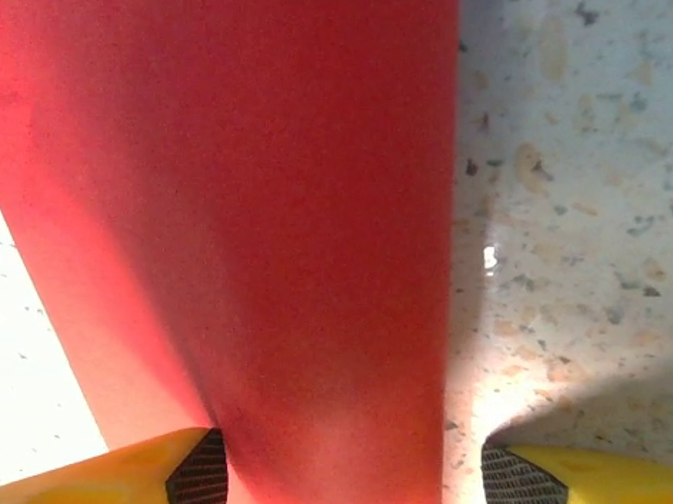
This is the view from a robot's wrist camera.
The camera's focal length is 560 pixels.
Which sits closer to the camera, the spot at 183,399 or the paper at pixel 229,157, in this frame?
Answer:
the paper at pixel 229,157
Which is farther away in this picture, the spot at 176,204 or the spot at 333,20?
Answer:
the spot at 176,204
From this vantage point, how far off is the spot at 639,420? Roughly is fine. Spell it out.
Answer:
seven centimetres
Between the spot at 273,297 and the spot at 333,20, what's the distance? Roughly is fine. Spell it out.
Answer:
four centimetres
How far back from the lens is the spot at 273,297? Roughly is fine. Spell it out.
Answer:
eight centimetres
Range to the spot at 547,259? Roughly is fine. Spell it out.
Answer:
seven centimetres
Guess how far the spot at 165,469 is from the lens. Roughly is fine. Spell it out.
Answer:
seven centimetres
